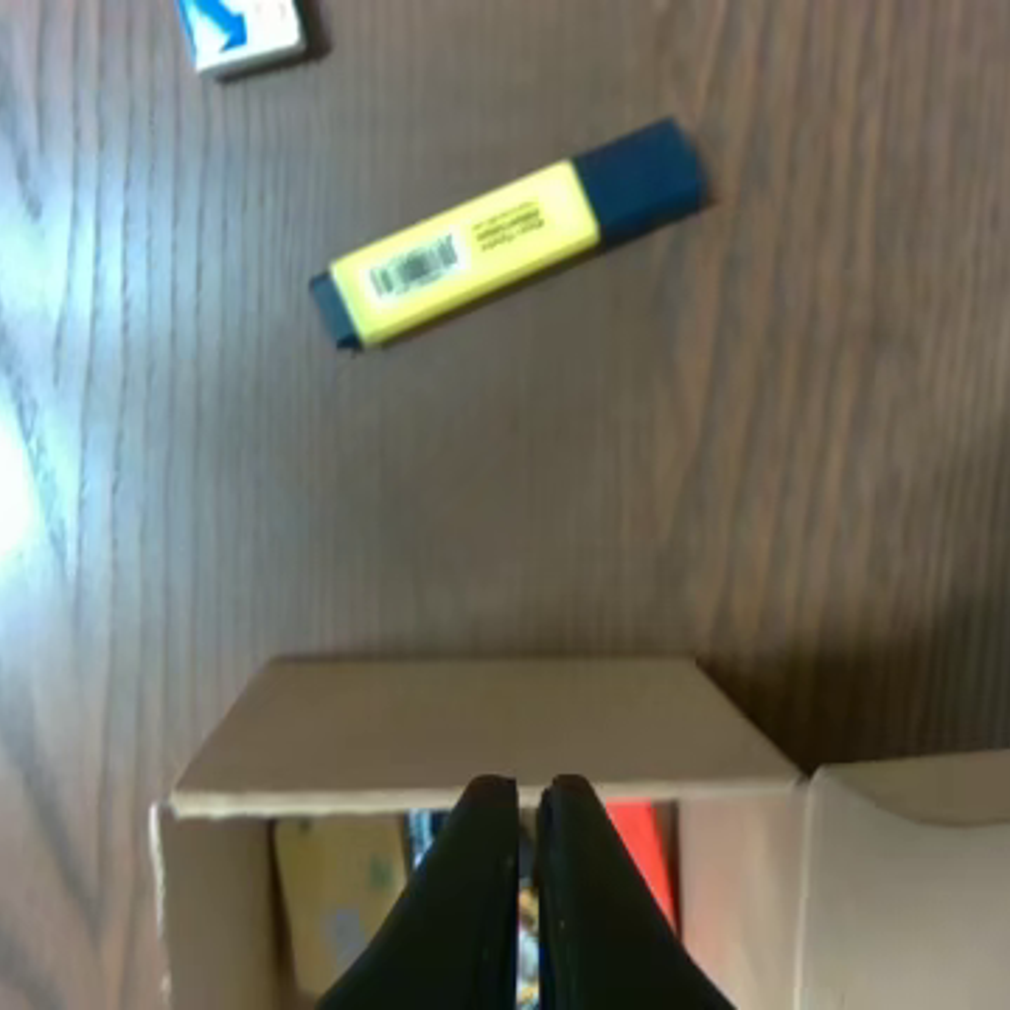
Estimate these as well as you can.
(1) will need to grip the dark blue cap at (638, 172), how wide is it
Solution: Around 3.4 cm
